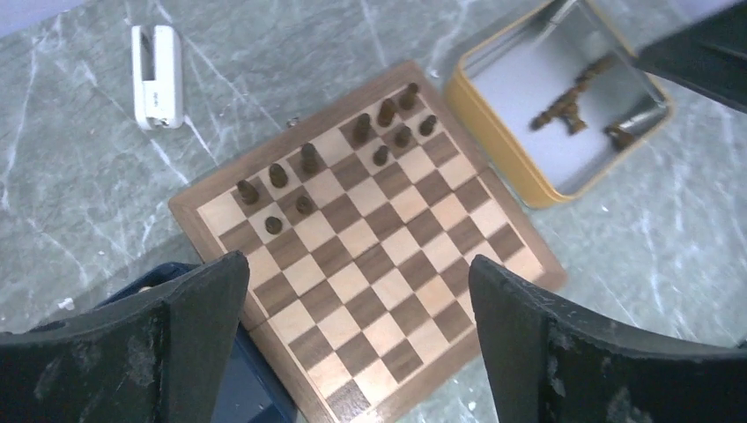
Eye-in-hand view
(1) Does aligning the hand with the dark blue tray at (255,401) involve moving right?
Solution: No.
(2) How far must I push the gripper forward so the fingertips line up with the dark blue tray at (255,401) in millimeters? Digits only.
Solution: 5
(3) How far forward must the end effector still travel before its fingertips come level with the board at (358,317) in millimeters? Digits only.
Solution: 69
